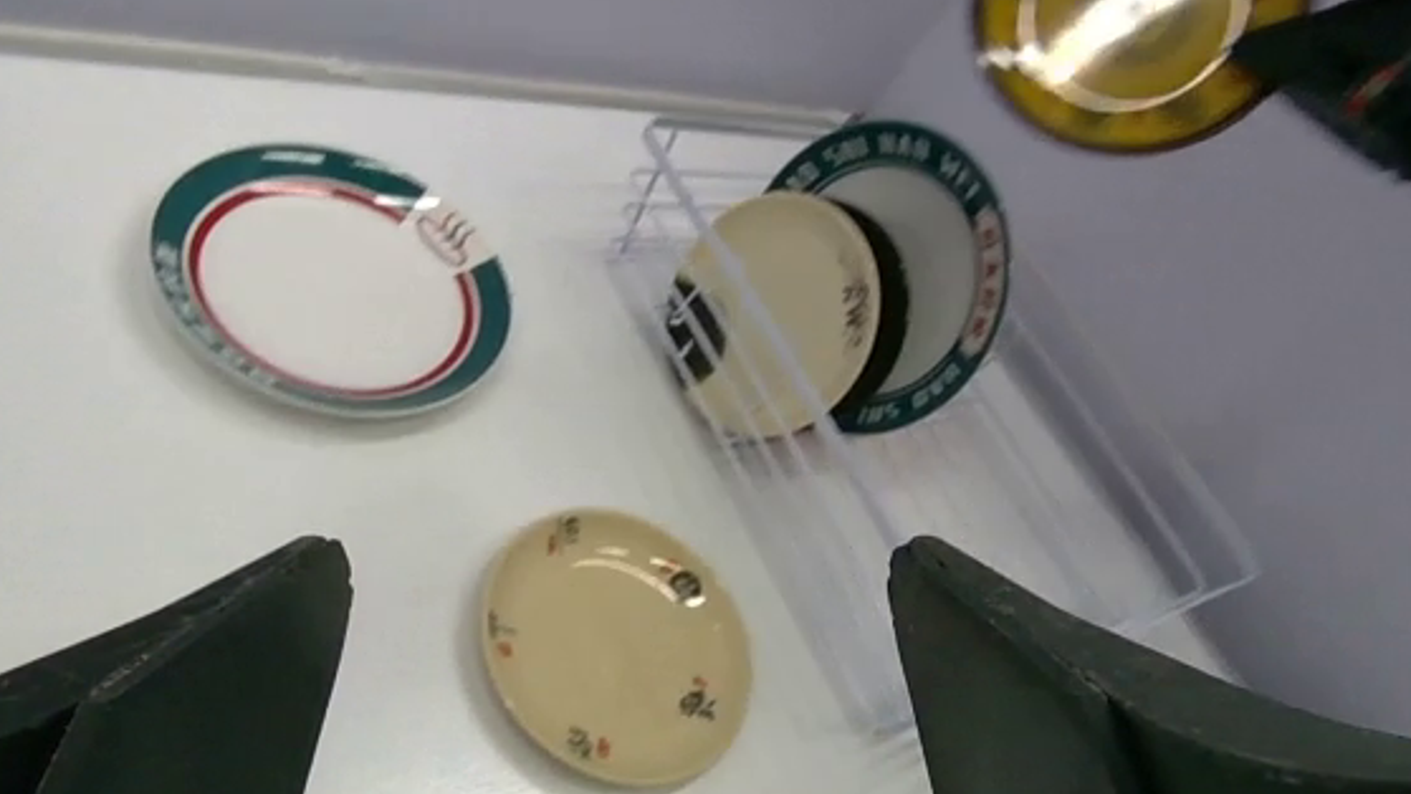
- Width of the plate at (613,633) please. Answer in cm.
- approximately 15 cm
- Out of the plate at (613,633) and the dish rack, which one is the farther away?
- the dish rack
